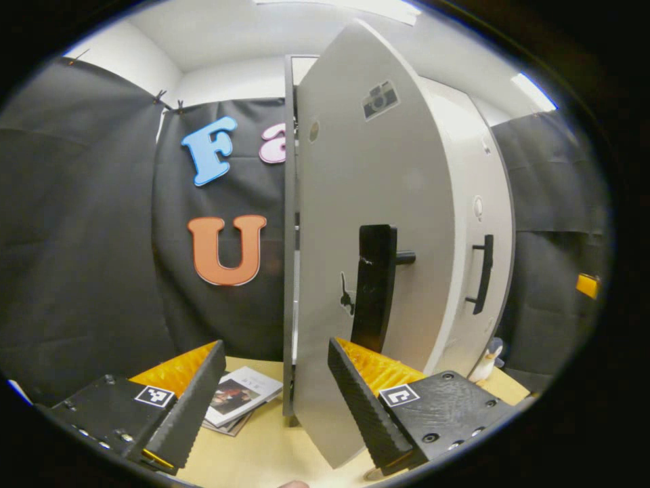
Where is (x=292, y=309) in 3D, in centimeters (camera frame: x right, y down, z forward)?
(-5.2, 12.5, 34.7)

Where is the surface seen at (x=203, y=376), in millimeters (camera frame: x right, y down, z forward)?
(-58, 78, 78)

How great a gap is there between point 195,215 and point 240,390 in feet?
2.552

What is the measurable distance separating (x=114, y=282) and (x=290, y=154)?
72.2cm

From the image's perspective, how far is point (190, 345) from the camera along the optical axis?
77.3cm

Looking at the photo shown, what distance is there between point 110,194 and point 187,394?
0.797 metres

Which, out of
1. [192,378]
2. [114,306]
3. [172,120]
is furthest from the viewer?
[172,120]

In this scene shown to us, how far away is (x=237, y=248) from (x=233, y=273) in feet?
0.396

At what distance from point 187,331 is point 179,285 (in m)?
0.266

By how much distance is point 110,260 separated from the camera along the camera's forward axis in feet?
1.451

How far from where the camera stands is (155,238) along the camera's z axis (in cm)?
68.4

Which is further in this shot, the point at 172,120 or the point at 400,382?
the point at 172,120

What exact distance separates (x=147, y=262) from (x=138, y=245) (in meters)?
0.089

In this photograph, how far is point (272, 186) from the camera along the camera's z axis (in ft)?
2.815

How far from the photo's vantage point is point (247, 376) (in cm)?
53.6

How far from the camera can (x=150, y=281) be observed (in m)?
0.625

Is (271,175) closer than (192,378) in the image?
No

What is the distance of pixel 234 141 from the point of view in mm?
806

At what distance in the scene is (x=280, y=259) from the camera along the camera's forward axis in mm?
869

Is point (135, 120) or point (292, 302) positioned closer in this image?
point (292, 302)

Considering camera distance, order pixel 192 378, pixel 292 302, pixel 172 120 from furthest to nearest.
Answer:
pixel 172 120 → pixel 292 302 → pixel 192 378

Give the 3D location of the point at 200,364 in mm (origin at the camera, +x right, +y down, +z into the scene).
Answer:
(-65, 77, 87)

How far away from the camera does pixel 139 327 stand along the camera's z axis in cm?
52.9
